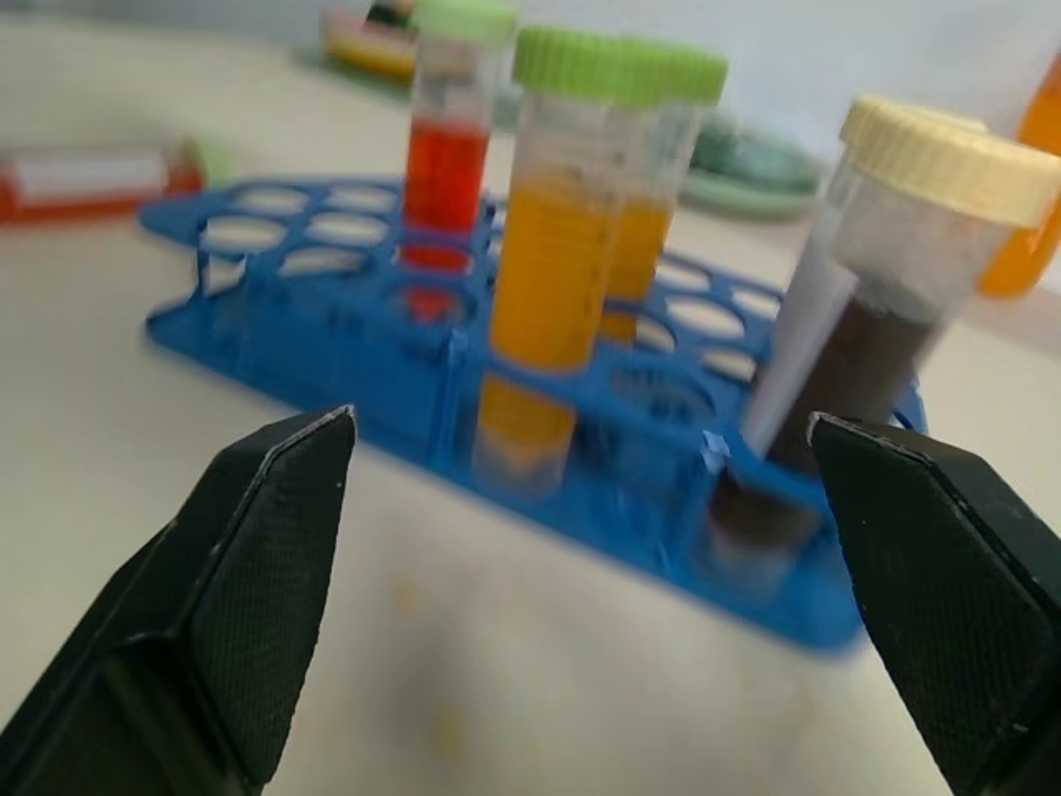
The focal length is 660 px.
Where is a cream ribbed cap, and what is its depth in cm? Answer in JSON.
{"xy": [973, 173], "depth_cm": 11.5}
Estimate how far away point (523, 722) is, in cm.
13.5
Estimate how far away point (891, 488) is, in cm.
7.9
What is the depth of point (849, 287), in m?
0.132
